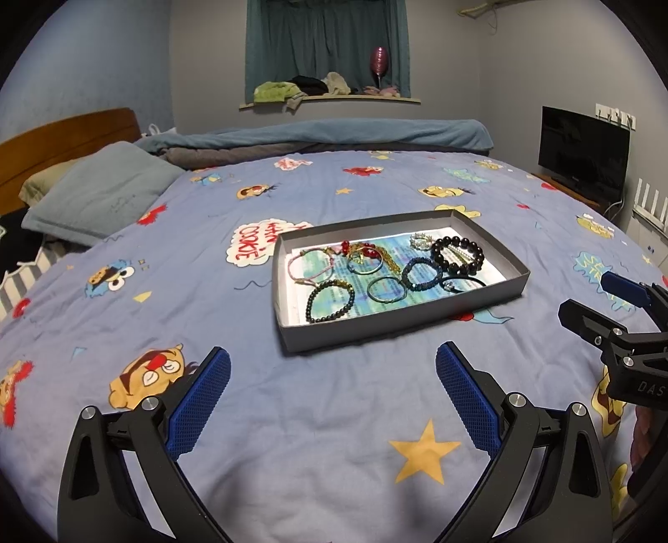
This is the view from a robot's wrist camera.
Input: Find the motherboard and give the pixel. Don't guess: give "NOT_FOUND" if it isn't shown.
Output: NOT_FOUND
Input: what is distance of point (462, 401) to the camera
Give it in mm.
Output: 79 mm
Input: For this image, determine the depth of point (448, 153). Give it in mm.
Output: 1063 mm
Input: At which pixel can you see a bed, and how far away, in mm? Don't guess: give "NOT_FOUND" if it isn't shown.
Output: (326, 417), 177 mm
